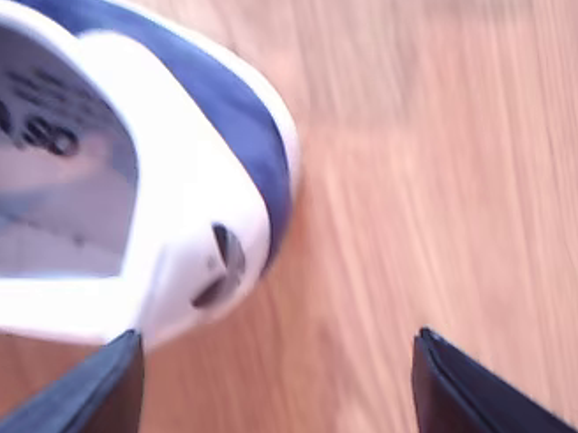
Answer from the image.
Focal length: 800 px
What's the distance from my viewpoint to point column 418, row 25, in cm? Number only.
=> 22.4
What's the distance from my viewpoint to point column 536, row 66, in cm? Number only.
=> 22.2
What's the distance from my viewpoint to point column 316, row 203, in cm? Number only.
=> 24.3
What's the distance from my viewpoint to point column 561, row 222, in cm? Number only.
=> 23.3
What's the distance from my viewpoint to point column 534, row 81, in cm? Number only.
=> 22.4
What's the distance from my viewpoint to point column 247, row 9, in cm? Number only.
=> 23.0
